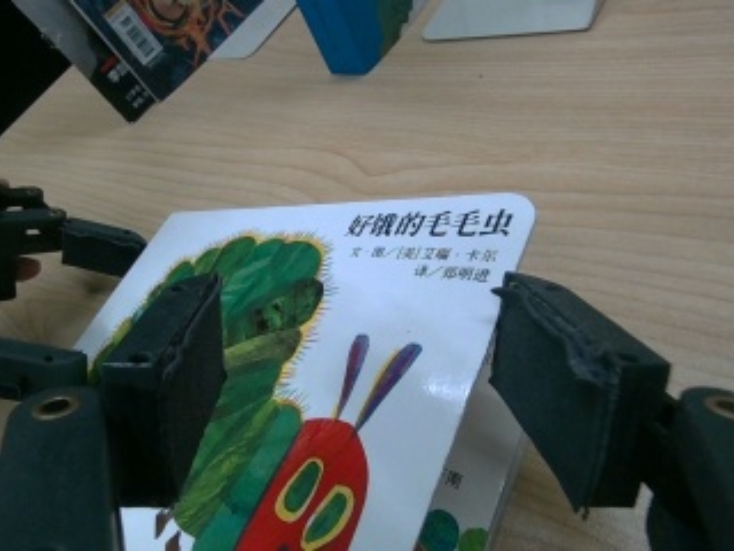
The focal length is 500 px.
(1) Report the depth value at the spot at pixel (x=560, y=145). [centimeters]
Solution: 19.2 cm
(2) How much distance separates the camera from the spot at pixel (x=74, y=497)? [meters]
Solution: 0.047 m
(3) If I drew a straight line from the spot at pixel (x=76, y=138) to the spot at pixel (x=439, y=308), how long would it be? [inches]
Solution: 15.0 in
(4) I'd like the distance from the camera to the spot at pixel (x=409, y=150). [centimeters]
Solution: 22.1 cm
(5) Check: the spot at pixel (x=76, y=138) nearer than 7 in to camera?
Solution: no
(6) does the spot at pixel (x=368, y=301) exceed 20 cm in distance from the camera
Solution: no
